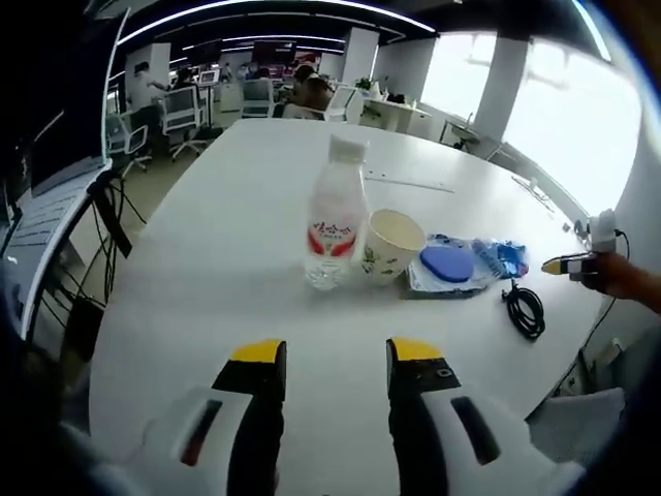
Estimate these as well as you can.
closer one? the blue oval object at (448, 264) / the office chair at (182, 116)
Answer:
The blue oval object
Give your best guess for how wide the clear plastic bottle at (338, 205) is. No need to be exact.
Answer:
5 centimetres
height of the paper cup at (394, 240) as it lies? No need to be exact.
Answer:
8 centimetres
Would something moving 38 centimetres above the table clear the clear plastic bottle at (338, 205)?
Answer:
Yep
